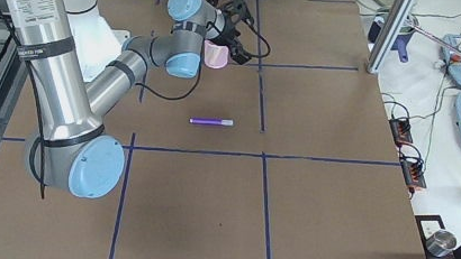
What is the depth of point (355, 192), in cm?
117.0
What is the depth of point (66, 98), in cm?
69.3
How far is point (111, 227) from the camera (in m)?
1.11
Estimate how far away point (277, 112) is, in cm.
134.3
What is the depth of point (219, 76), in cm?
143.9
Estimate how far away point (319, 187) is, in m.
1.18
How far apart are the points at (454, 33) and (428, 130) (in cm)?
59.8
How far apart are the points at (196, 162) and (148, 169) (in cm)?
14.1
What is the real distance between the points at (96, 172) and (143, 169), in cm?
48.9
